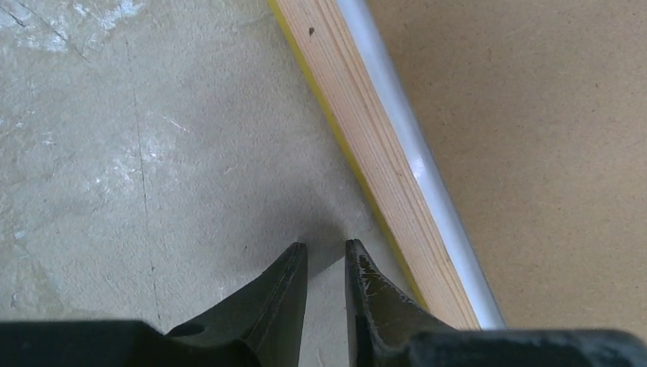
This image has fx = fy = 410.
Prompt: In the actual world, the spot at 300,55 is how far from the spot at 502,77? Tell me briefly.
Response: Close to 0.074 m.

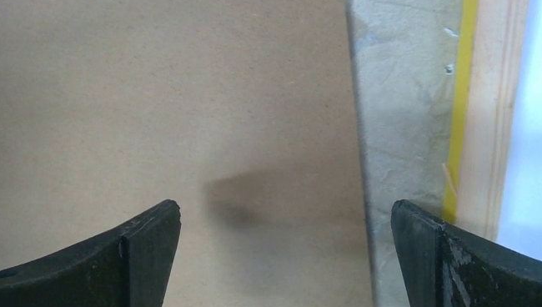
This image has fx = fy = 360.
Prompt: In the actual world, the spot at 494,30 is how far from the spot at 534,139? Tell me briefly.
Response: Close to 0.043 m.

